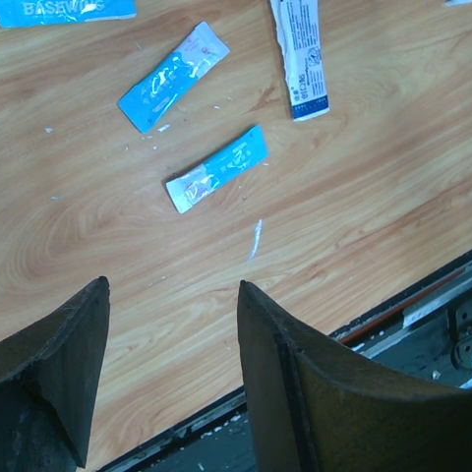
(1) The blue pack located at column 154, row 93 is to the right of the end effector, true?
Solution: no
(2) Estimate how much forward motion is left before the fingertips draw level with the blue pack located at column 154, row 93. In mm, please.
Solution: 151 mm
